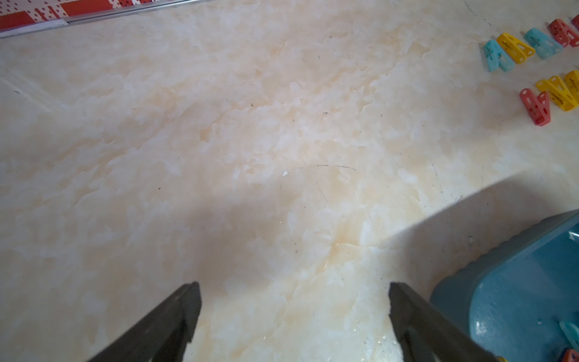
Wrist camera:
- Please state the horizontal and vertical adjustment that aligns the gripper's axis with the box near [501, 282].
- Right by 216 millimetres and down by 97 millimetres
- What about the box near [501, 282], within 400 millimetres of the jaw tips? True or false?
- True
